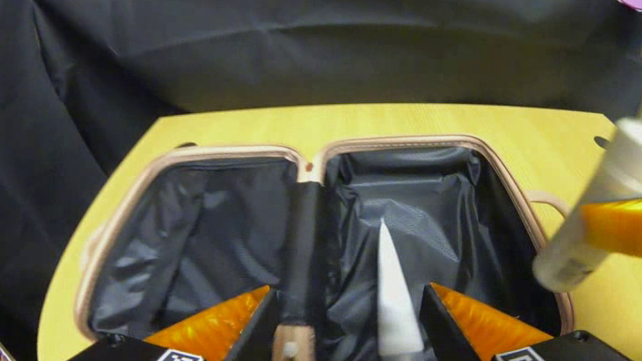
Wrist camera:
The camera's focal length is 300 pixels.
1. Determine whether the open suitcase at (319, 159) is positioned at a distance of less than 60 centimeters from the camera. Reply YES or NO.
YES.
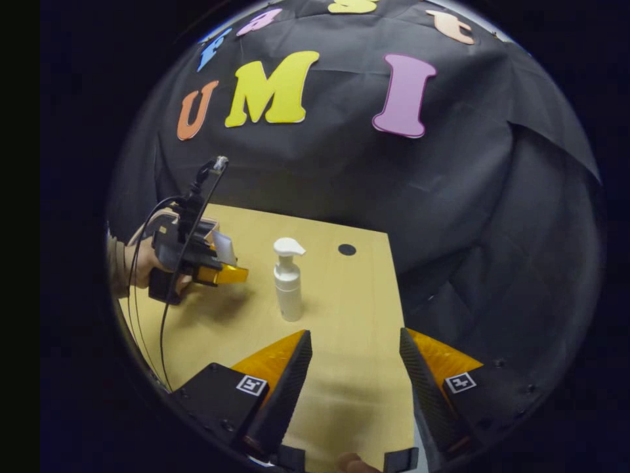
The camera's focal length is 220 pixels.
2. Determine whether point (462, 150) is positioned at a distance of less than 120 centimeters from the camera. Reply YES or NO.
YES.
